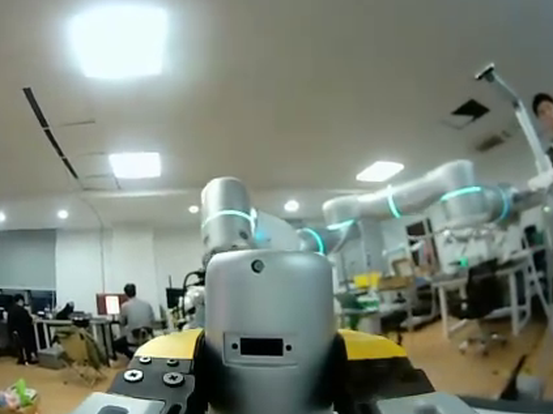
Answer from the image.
the spot at (224, 378) distance to camera (centimetres): 7.8
the inspection probe seen at (269, 372) range from camera (centimetres): 7.6
nearest pick (the spot at (294, 312), the spot at (473, 46)): spot at (294, 312)
measured distance the spot at (364, 345) to the inspection probe seen at (269, 372) (centimetres): 3.5
